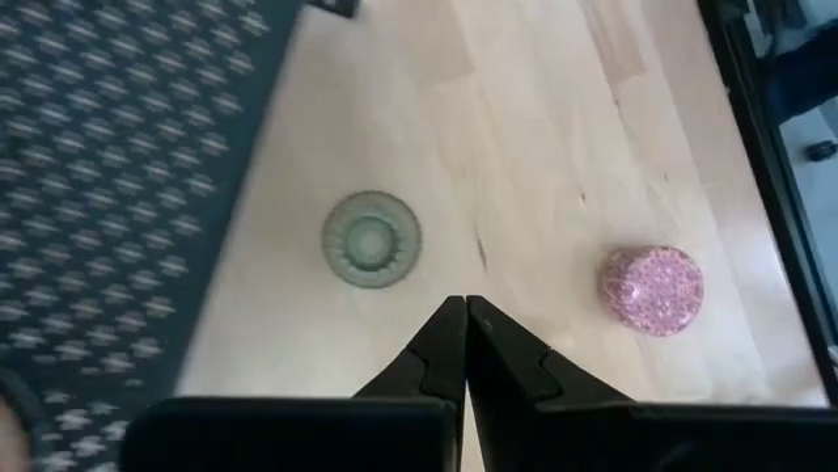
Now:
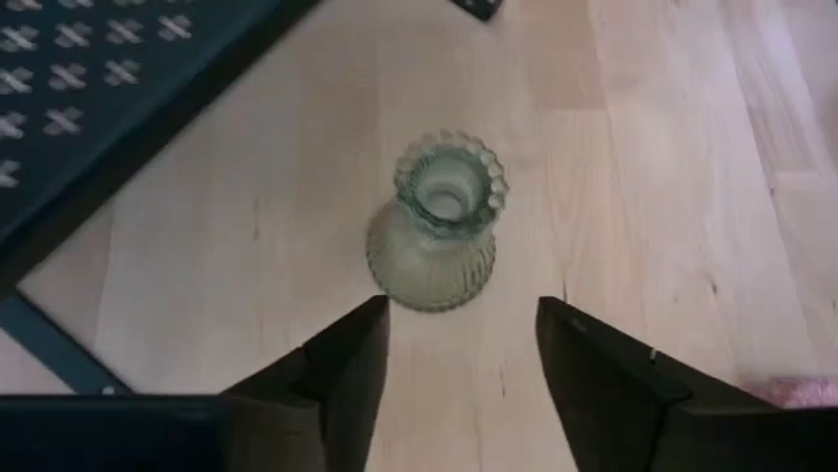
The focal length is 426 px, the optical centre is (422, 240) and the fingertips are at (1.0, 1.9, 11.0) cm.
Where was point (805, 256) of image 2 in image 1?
[645, 148]
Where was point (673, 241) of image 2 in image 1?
[548, 171]
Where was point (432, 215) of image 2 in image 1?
[363, 264]
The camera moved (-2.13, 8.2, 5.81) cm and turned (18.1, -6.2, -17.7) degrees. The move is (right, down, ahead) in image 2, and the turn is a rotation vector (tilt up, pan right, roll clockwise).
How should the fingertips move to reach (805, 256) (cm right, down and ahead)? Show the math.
In image 1: (645, 148)
Lens distortion: small
With the camera's turn undone = (645, 148) rotated by (-18.1, 6.2, 17.7) degrees = (707, 366)
Disparity in y = 366 - 256 = 110 px
Pixels from centre = 366 - 240 = 126 px
Depth = (focal length * move down - pixels from centre * move ahead) / disparity = (426 * 8.2 - 126 * 5.81) / 110 = (3493.2 - 732.06) / 110 = 2761.14 / 110 = 25.1 cm
Right of the camera: about 22.9 cm
Down from the camera: about 0.9 cm
From the fingertips = (right, down, depth) - fingertips = (22.9, 0.9, 25.1) - (1.0, 1.9, 11.0) = (21.9, -1.0, 14.1) cm
Would closing now pinch that exact spot? no
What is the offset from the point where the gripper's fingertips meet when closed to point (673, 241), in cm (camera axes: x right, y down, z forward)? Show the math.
In image 1: (548, 171)
Lens distortion: small
With the camera's turn undone = (548, 171) rotated by (-18.1, 6.2, 17.7) degrees = (596, 356)
Disparity in y = 356 - 241 = 115 px
Pixels from centre = 356 - 240 = 116 px
Depth = (focal length * move down - pixels from centre * move ahead) / disparity = (426 * 8.2 - 116 * 5.81) / 115 = (3493.2 - 673.96) / 115 = 2819.24 / 115 = 24.5 cm
Right of the camera: about 14.6 cm
Down from the camera: about 0.1 cm
From the fingertips = (right, down, depth) - fingertips = (14.6, 0.1, 24.5) - (1.0, 1.9, 11.0) = (13.6, -1.8, 13.5) cm
Would closing now pinch that exact spot? no
